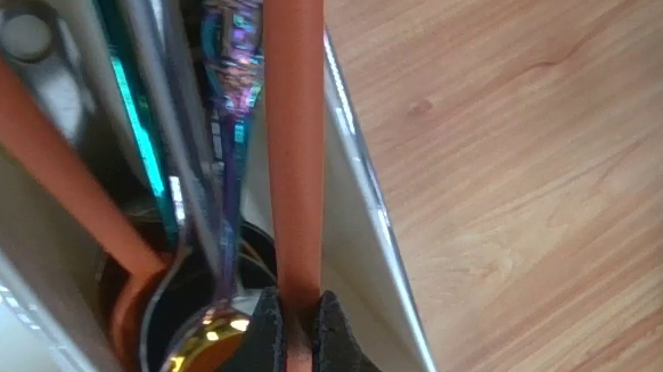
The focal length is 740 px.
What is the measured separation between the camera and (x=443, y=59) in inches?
9.91

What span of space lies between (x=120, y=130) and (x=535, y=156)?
165mm

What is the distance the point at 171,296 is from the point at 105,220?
0.033 m

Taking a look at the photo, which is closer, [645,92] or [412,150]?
[412,150]

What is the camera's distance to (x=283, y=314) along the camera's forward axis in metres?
0.125

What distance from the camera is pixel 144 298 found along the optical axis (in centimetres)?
17.2

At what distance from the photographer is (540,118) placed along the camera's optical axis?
0.937ft

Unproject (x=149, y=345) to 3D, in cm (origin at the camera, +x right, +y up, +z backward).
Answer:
(-4.3, -3.8, -17.2)

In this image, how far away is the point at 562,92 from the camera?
284mm

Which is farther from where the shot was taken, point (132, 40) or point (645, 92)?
point (645, 92)

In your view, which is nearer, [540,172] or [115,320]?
[115,320]

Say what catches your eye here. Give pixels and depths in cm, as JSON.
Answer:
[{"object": "gold spoon bowl", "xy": [202, 346], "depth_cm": 16.7}, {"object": "orange handle", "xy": [293, 120], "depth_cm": 10.8}]

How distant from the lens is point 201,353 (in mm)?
167

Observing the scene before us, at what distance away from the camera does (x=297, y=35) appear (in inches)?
3.96

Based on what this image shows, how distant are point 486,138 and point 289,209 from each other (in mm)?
175

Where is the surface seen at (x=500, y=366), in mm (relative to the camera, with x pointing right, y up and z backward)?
(80, -86, -351)

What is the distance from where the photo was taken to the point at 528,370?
0.362 metres

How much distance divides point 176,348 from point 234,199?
0.045m
